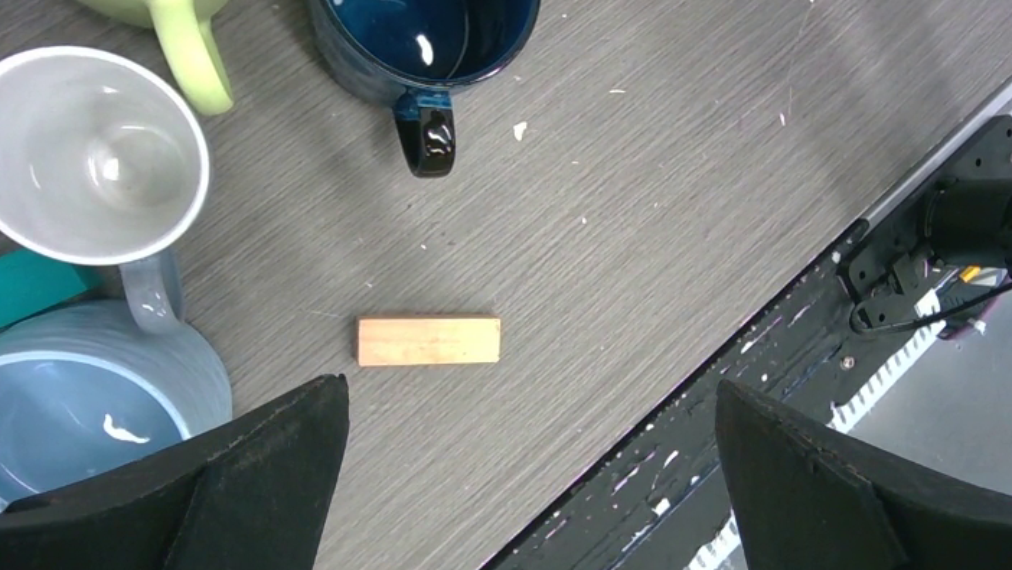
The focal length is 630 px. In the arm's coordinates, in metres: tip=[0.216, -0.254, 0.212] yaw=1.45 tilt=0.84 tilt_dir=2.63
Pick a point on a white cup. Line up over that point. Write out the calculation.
White cup: at (80, 142)
Where the gripper would land: (390, 308)
Offset right in the picture: about -0.128 m
Offset up in the picture: about 0.076 m
Picture right, in the arm's axes = (cos(yaw), sin(yaw)) = (cos(1.45), sin(1.45)) = (0.121, 0.993)
Picture up, in the arm's axes = (-sin(yaw), cos(yaw)) = (-0.993, 0.121)
Move = offset right * picture right + offset up * picture up = -0.128 * (0.121, 0.993) + 0.076 * (-0.993, 0.121) = (-0.091, -0.118) m
New position = tip + move = (0.216, -0.254) + (-0.091, -0.118) = (0.125, -0.372) m
Distance to move = sqrt((-0.091)^2 + (-0.118)^2) = 0.149 m
Already lined up (within 0.02 m)? 0.149 >= 0.02, so no
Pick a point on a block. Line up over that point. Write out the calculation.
Block: at (402, 341)
Where the gripper would land: (390, 308)
Offset right in the picture: about 0.004 m
Offset up in the picture: about -0.016 m
Picture right, in the arm's axes = (cos(yaw), sin(yaw)) = (cos(1.45), sin(1.45)) = (0.121, 0.993)
Picture up, in the arm's axes = (-sin(yaw), cos(yaw)) = (-0.993, 0.121)
Move = offset right * picture right + offset up * picture up = 0.004 * (0.121, 0.993) + (-0.016) * (-0.993, 0.121) = (0.016, 0.002) m
New position = tip + move = (0.216, -0.254) + (0.016, 0.002) = (0.232, -0.252) m
Distance to move = sqrt(0.016^2 + 0.002^2) = 0.016 m
Already lined up (within 0.02 m)? 0.016 < 0.02, so yes
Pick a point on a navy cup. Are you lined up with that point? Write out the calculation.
Navy cup: at (424, 23)
Where the gripper would land: (390, 308)
Offset right in the picture: about 0.018 m
Offset up in the picture: about 0.143 m
Picture right, in the arm's axes = (cos(yaw), sin(yaw)) = (cos(1.45), sin(1.45)) = (0.121, 0.993)
Picture up, in the arm's axes = (-sin(yaw), cos(yaw)) = (-0.993, 0.121)
Move = offset right * picture right + offset up * picture up = 0.018 * (0.121, 0.993) + 0.143 * (-0.993, 0.121) = (-0.140, 0.035) m
New position = tip + move = (0.216, -0.254) + (-0.140, 0.035) = (0.076, -0.219) m
Distance to move = sqrt((-0.140)^2 + 0.035^2) = 0.144 m
Lined up (within 0.02 m)? 0.144 >= 0.02, so no
